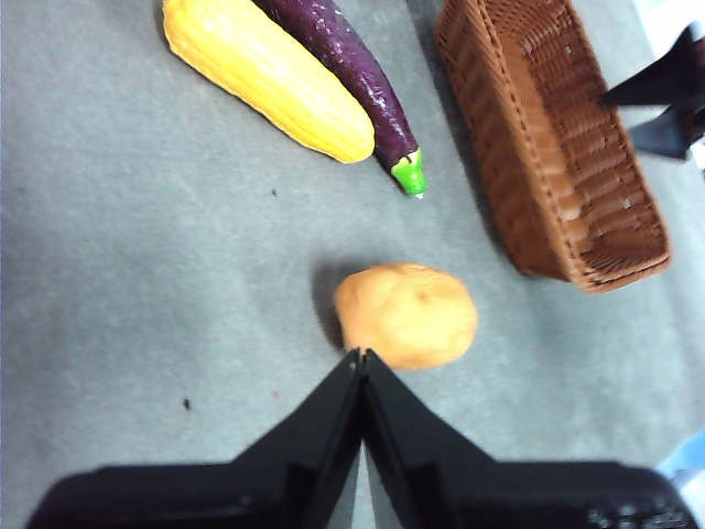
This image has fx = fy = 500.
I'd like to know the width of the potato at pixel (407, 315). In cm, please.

5.5

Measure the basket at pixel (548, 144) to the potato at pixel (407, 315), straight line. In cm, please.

35.1

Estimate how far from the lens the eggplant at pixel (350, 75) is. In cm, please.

31.0

